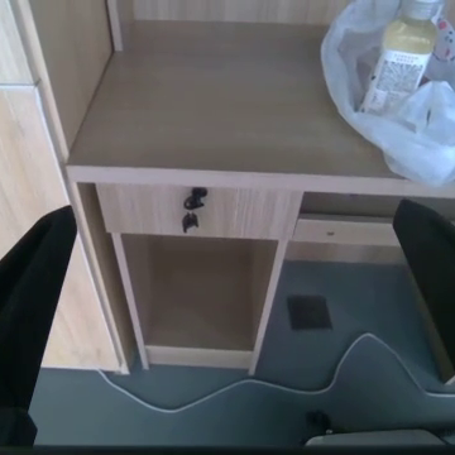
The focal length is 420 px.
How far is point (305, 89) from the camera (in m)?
0.628
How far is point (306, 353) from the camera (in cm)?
101.5
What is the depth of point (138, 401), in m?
0.941
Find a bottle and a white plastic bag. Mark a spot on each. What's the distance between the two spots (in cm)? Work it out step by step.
Bottle: pixel (410, 38), depth ≈ 47.2 cm
White plastic bag: pixel (426, 133), depth ≈ 46.9 cm
Offset across the image ≈ 11.0 cm
Depth offset = 47.2 - 46.9 = 0.3 cm
Total distance = sqrt(offset across the image^2 + depth offset^2) = sqrt(11.0^2 + 0.3^2) = 11.0 cm
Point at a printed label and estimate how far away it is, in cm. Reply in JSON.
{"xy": [398, 71], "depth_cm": 49.7}
